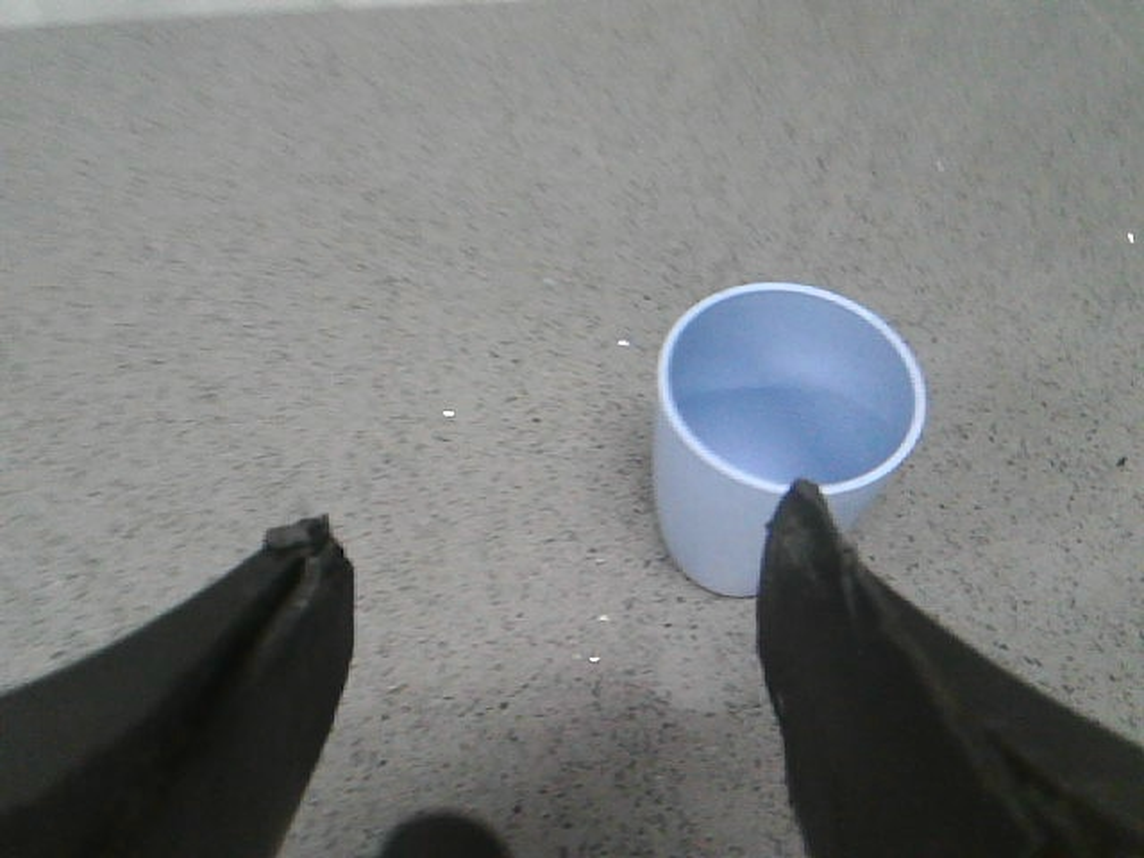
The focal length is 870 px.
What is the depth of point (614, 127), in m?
0.496
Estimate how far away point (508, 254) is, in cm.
43.7
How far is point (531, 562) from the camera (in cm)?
34.0
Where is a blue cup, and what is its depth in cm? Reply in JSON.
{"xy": [789, 383], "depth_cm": 31.0}
